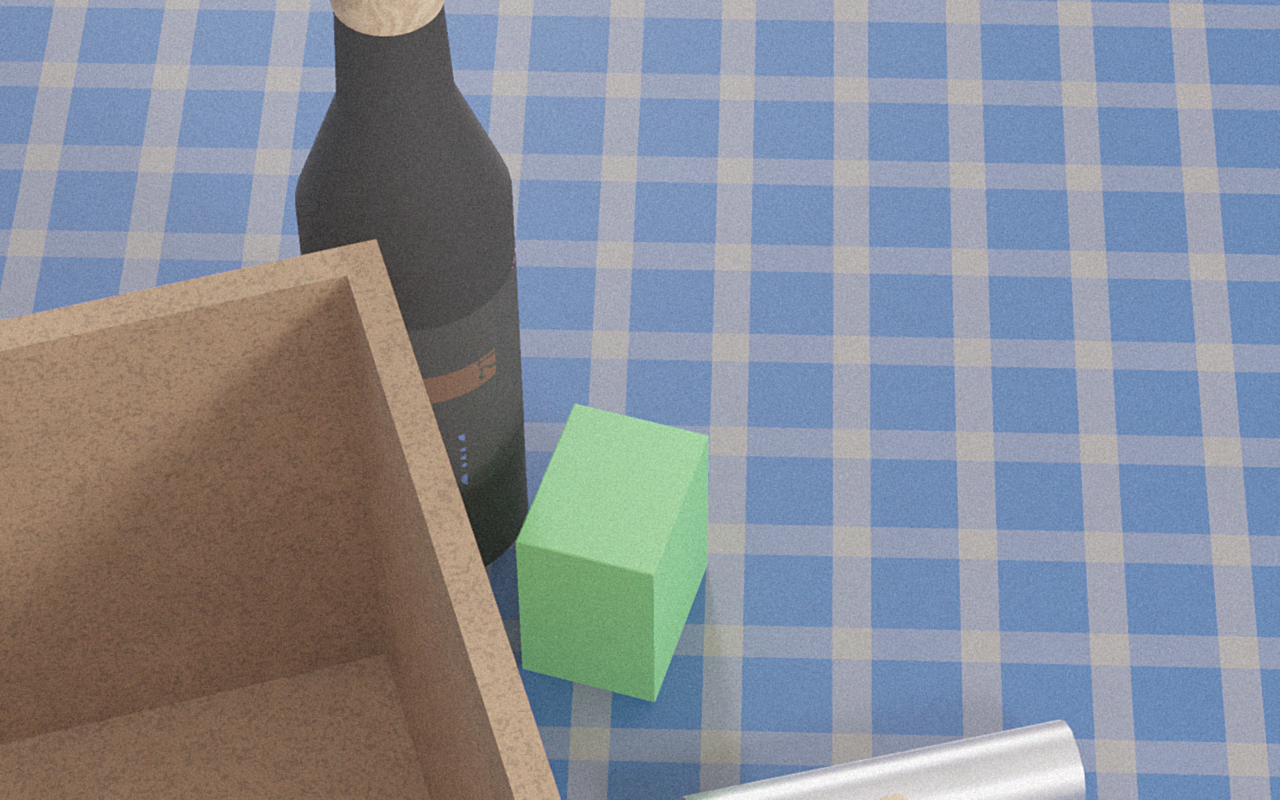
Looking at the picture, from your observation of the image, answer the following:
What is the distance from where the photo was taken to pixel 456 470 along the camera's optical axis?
1.097 metres

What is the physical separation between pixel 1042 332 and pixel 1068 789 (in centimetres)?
18.6

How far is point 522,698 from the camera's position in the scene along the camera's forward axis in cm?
90.0

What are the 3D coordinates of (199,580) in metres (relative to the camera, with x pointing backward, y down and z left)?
(-1.064, 0.050, 0.123)

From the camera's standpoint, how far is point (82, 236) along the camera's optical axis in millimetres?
1224

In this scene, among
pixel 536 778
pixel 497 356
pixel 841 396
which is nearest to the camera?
pixel 536 778

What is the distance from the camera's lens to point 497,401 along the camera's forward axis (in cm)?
108.7

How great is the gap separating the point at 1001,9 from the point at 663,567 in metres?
0.304

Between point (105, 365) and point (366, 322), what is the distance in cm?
7.0

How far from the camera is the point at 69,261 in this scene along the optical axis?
121.7 centimetres

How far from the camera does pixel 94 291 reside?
1209mm

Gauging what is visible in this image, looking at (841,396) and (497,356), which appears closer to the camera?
(497,356)

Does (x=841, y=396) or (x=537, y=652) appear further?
(x=841, y=396)

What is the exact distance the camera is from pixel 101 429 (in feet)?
3.294

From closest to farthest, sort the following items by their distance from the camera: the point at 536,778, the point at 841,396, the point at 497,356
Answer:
1. the point at 536,778
2. the point at 497,356
3. the point at 841,396

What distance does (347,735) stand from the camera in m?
1.096

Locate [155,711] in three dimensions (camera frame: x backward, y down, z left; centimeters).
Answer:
(-110.2, 9.0, 14.0)

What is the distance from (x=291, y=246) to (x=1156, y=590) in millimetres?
299

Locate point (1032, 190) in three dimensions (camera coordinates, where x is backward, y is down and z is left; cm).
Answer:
(-123.4, -6.8, -12.7)

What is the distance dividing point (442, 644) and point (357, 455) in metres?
0.099

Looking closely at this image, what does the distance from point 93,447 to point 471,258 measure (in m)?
0.114

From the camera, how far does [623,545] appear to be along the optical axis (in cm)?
106.5
